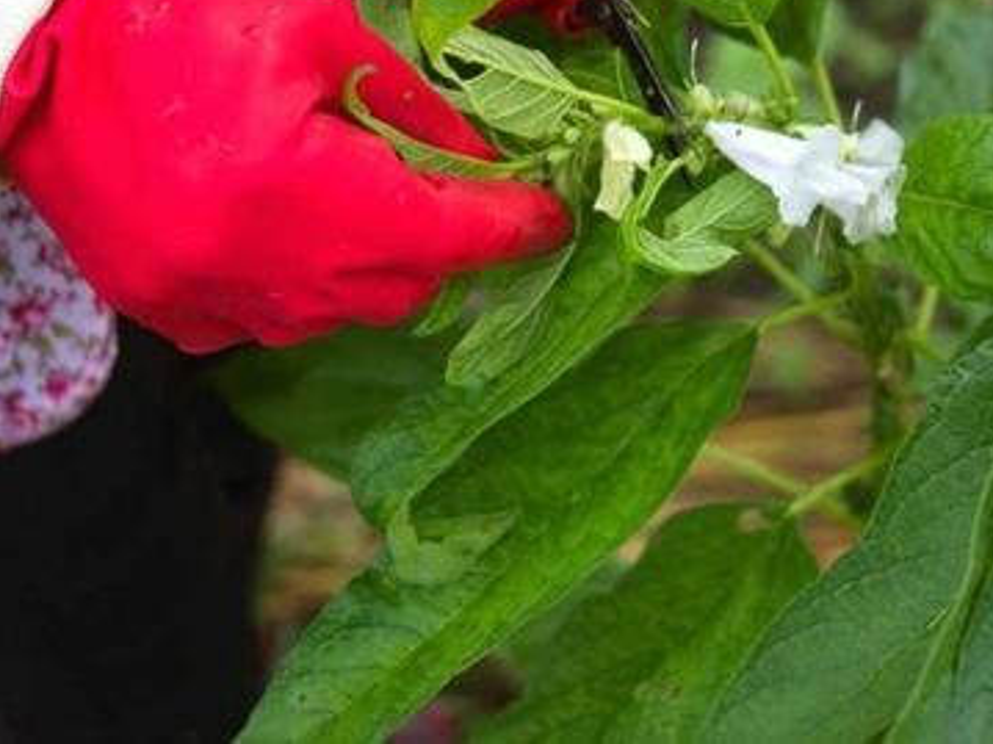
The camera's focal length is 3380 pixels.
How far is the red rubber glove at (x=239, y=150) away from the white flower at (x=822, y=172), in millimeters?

Around 152 millimeters.

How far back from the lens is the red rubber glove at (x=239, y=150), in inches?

33.9 inches or so.

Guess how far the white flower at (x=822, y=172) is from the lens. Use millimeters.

I'd estimate 881 millimeters.

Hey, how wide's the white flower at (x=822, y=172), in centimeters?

It's about 2.7 centimeters across.

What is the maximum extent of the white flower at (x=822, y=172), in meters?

0.053 meters or so.

